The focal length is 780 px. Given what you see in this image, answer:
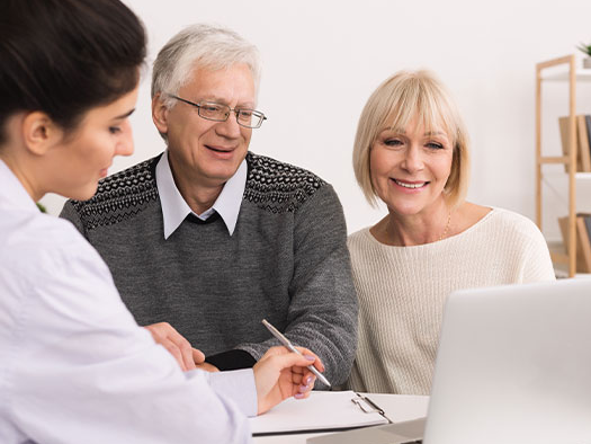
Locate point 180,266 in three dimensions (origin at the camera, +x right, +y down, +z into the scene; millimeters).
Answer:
(-284, 110, 1920)

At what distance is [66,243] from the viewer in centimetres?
84

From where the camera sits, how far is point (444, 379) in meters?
1.02

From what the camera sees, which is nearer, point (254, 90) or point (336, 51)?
point (254, 90)

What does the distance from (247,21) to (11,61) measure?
3.03 meters

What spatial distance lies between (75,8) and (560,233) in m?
3.63

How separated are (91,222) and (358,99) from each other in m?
2.24

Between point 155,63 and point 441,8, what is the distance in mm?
2398

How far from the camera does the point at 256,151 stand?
385 cm

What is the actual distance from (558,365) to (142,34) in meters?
0.73

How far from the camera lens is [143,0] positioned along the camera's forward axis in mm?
3686

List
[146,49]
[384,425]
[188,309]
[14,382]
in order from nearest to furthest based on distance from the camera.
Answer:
[14,382], [146,49], [384,425], [188,309]

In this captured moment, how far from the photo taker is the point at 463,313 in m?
1.00

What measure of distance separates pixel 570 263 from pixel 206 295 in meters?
2.42

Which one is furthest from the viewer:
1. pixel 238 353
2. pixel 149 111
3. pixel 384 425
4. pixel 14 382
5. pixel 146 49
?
pixel 149 111

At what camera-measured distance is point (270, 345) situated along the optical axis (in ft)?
5.35

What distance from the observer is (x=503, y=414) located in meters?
1.08

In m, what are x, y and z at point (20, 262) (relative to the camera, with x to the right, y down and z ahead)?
(-0.29, 0.04, 0.82)

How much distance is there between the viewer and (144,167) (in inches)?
79.3

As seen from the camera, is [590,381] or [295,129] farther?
[295,129]

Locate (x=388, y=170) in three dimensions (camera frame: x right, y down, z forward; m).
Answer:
(0.24, -0.13, 2.03)

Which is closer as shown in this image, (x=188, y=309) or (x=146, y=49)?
(x=146, y=49)

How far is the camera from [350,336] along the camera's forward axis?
172 centimetres
